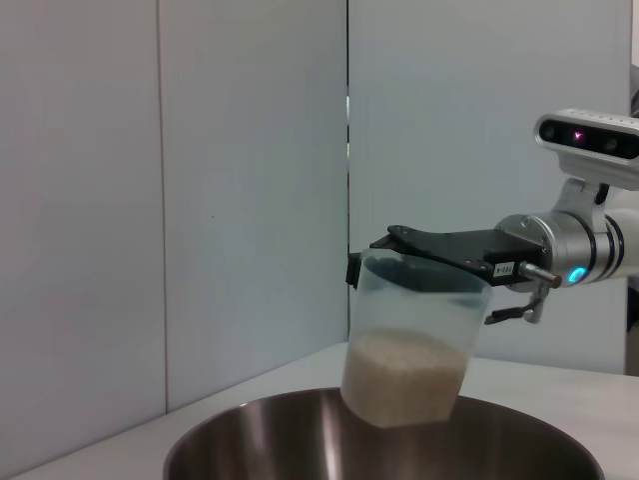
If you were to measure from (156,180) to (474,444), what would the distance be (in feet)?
1.318

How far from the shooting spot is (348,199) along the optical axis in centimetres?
96.3

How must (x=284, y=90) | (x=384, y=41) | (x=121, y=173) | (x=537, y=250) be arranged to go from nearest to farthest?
(x=537, y=250)
(x=121, y=173)
(x=284, y=90)
(x=384, y=41)

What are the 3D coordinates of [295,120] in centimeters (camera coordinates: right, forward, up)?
(-2.4, 82.8, 16.6)

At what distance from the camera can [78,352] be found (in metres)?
0.556

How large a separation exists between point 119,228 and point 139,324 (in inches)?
3.96

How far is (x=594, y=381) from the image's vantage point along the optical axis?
741 millimetres

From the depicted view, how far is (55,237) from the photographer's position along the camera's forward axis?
53.1 centimetres

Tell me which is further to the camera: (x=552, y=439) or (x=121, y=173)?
(x=121, y=173)

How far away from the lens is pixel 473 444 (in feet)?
1.270

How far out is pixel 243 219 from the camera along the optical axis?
74.4 cm

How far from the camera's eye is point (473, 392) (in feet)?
2.309

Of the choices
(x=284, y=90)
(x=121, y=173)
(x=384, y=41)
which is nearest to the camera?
(x=121, y=173)

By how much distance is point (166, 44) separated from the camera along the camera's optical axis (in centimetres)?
62.8

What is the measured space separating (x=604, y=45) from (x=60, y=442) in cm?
74.8

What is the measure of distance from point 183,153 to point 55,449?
31.2 cm

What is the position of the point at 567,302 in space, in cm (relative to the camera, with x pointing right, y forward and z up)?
(33.4, 80.4, -7.9)

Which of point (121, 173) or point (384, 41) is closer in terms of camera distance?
point (121, 173)

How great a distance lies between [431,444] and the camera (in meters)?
0.400

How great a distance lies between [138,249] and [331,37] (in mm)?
470

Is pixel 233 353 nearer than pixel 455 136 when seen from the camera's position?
Yes

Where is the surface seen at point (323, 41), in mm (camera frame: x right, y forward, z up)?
(16, 882, 290)

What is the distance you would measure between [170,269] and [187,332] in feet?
0.251
